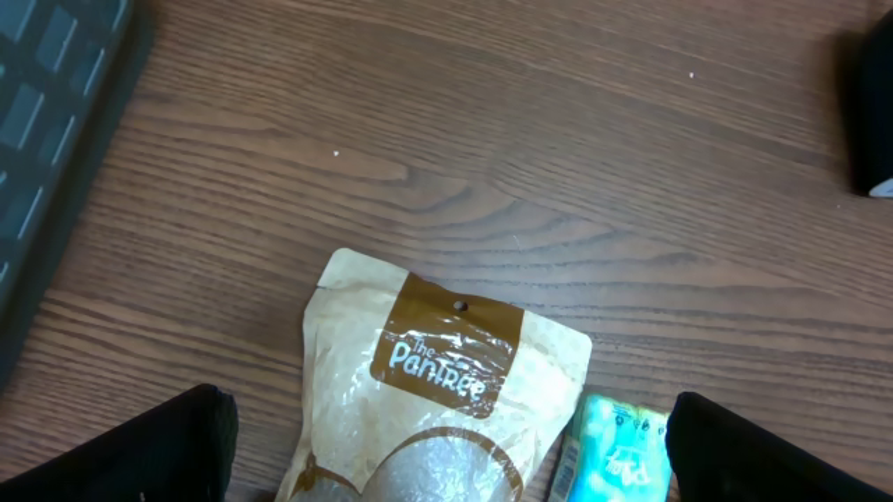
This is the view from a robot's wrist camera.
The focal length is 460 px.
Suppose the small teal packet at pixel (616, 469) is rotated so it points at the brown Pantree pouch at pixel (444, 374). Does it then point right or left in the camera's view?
left

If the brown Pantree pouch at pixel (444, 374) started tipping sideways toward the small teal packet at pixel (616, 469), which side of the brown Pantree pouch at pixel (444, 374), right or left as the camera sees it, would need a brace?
right

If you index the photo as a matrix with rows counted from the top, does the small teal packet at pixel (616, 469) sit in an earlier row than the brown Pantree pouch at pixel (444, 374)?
no

